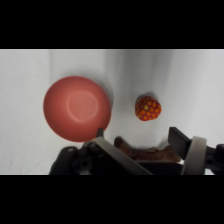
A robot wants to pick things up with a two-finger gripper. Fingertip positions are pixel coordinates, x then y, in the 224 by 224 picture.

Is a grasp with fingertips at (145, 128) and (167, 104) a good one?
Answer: No

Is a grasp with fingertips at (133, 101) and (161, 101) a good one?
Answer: Yes

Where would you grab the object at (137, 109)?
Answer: [[134, 120], [157, 96]]

